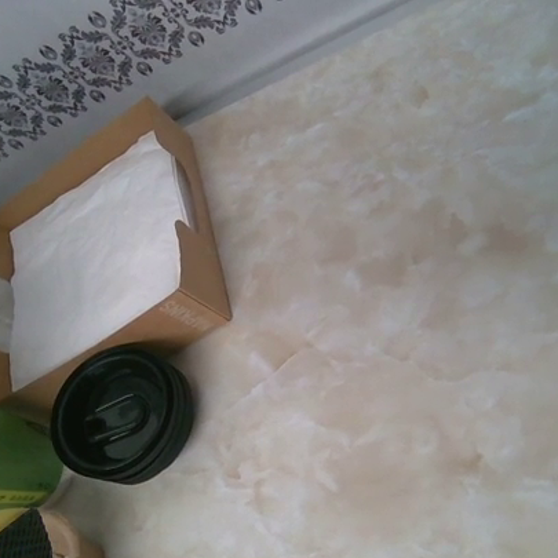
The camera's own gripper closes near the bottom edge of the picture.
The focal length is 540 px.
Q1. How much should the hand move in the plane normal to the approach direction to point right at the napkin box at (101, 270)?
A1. left 0.168 meters, down 0.076 meters

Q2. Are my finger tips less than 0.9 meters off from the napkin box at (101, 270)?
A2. yes

